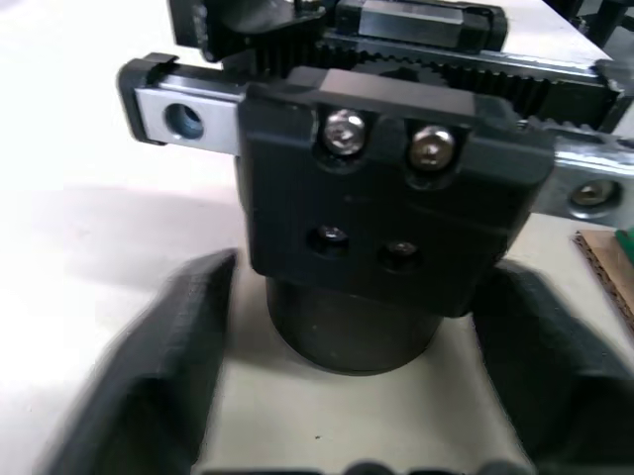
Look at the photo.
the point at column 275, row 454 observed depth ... 7.8 cm
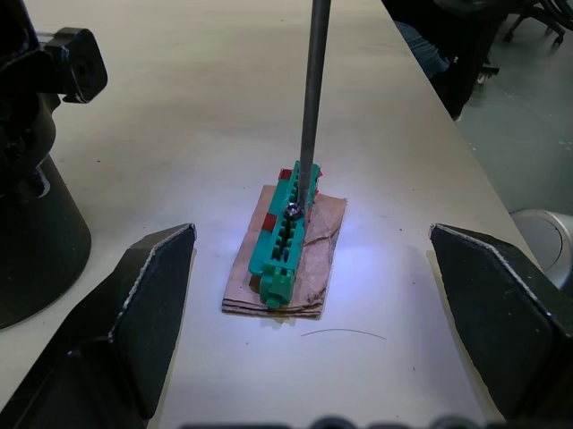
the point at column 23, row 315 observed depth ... 9.1 cm
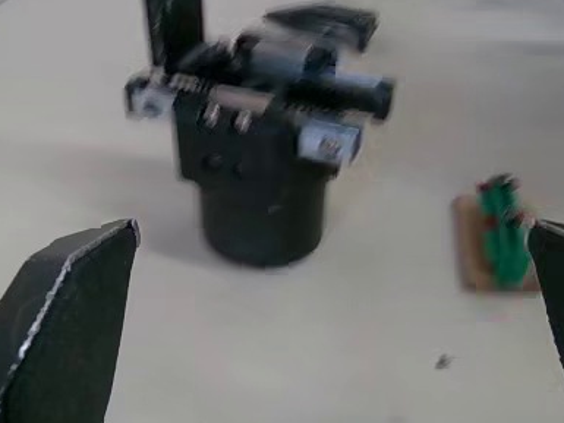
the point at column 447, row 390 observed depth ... 17.2 cm
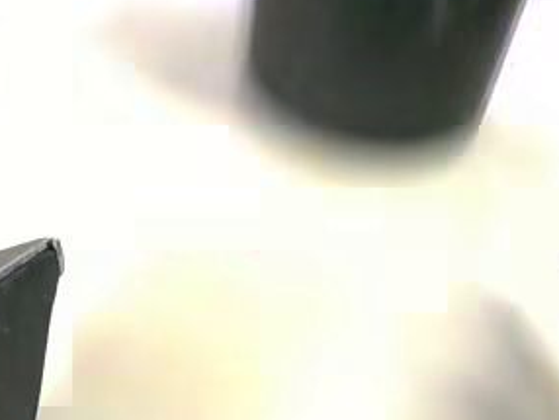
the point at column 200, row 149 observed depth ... 14.1 cm
